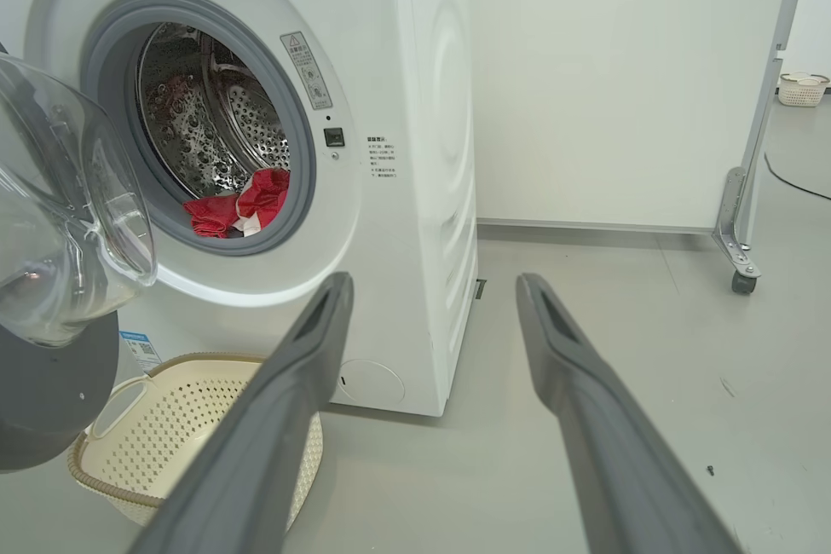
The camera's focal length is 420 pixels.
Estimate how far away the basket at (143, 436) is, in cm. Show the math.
Physical size ~ 23.2 cm
Opposite edges: (102, 495), (203, 353)
Size in pixels = sqrt((203 - 102)**2 + (495 - 353)**2) = 174 px
Distance = focal length * physical size / size in pixels = 420 * 23.2 / 174 = 56.0 cm
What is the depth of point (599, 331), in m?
0.818
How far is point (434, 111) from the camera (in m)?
0.514
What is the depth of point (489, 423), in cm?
65.8
